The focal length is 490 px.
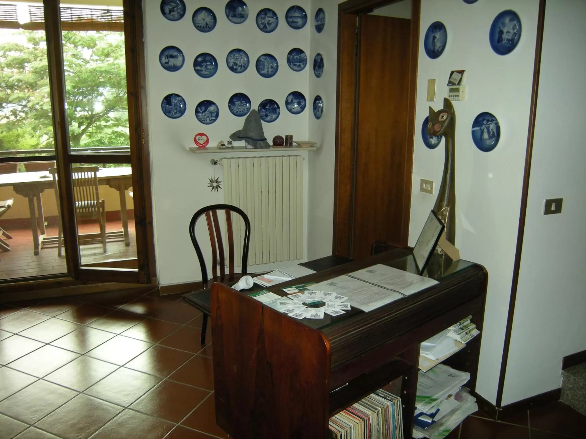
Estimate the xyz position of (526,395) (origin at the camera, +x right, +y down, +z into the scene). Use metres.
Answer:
(1.21, 0.91, 2.52)

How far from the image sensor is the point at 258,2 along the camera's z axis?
12.3ft

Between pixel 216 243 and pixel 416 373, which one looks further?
pixel 216 243

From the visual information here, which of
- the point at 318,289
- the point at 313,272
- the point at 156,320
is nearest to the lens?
the point at 318,289

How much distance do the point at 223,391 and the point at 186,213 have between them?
1.95m

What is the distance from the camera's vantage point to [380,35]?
346 centimetres

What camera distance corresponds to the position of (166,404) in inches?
100

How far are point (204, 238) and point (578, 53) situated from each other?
2.82 m

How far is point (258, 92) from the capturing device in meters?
3.91

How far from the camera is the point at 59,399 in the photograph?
2.58m

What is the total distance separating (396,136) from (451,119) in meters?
1.23

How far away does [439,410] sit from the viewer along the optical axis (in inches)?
91.9

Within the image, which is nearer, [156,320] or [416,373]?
[416,373]

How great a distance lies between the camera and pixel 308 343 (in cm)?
168

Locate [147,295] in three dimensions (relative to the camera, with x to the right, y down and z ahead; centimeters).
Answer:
(-118, 62, 396)

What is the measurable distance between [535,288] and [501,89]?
0.97 metres

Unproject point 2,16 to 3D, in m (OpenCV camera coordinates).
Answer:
(-2.12, -1.48, 3.56)

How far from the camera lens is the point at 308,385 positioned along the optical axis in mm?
1714

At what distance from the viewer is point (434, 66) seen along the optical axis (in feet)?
8.43

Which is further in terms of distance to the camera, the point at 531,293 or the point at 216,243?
the point at 216,243

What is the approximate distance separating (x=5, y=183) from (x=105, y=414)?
2.49 metres

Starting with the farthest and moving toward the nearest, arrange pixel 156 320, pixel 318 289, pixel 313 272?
1. pixel 156 320
2. pixel 313 272
3. pixel 318 289

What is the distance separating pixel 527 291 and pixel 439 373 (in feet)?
1.94
